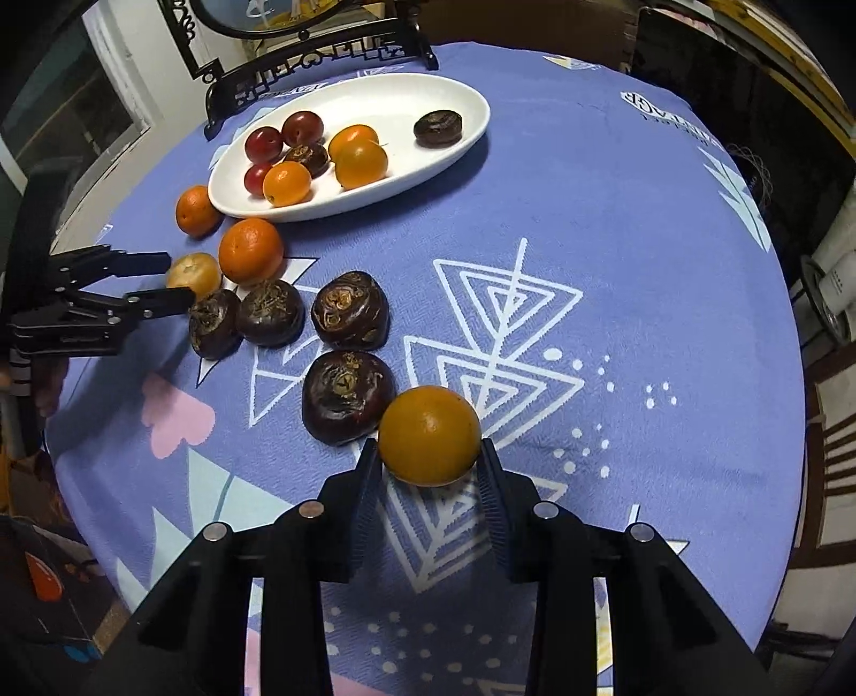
The smooth orange round fruit at pixel 429,433 width? (Unit: millimetres) Roughly is fine.
34 millimetres
How far back from the lens is the smooth orange round fruit at pixel 429,433? (Unit: millimetres) Roughly is fine.
101 millimetres
Report the depth value at the white plate. (Unit: millimetres) Roughly is fine.
272 millimetres
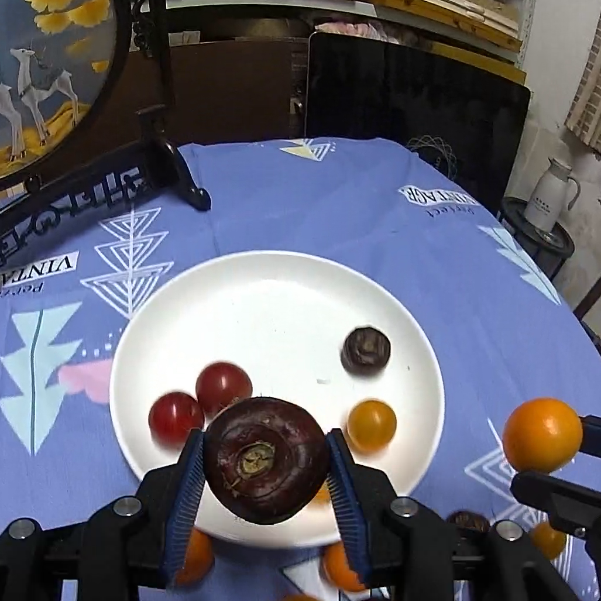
The dark brown wrinkled fruit at pixel 264,447 width? (Unit: millimetres) Roughly is fine.
40 millimetres
How far back from the lens is the small orange fruit at pixel 543,429? (Unit: millimetres) Roughly is fine.
105 millimetres
Report the depth value at the white round plate. (Unit: millimetres) Roughly is fine.
324 millimetres
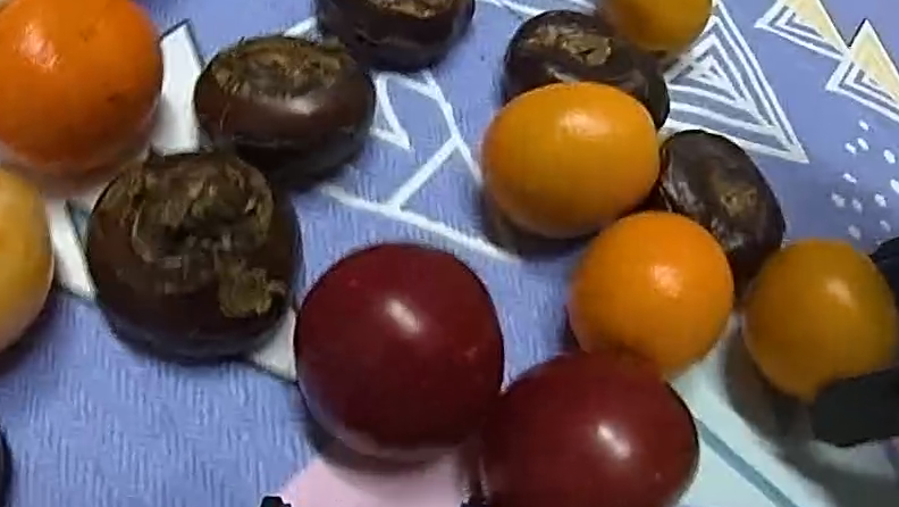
The dark brown round fruit at pixel 188,238 width? (Unit: millimetres) Roughly is fine.
41 millimetres
How far back from the lens is the dark brown round fruit at pixel 188,238? (Unit: millimetres) Roughly is fine.
120 millimetres
Report the depth value at the small orange at pixel 69,58. (Unit: millimetres) Roughly is fine.
125 millimetres
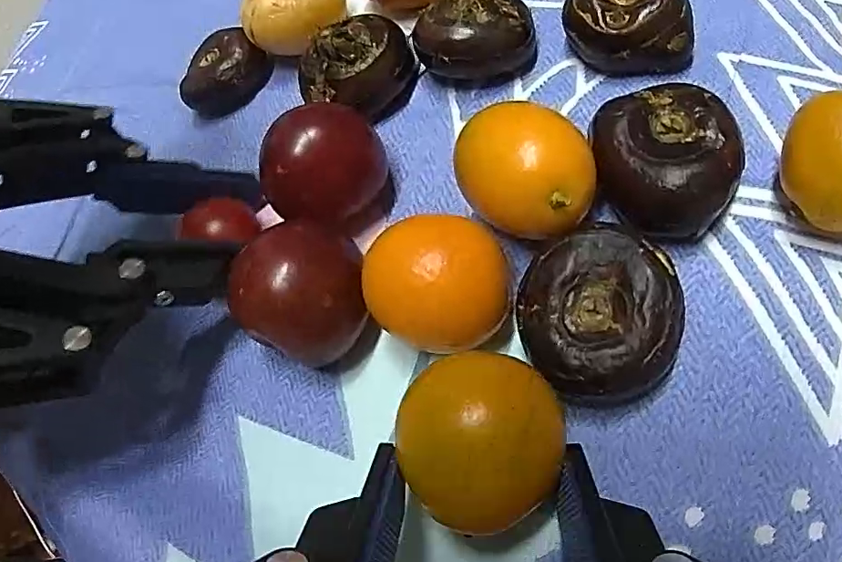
The orange fruit at pixel 480,423 width? (Unit: millimetres) Roughly is fine.
34 millimetres
How far back from the lens is the orange fruit at pixel 480,423? (Unit: millimetres) Roughly is fine.
103 millimetres
Report the depth value at the dark brown round fruit at pixel 602,308. (Unit: millimetres) Roughly is fine.
124 millimetres
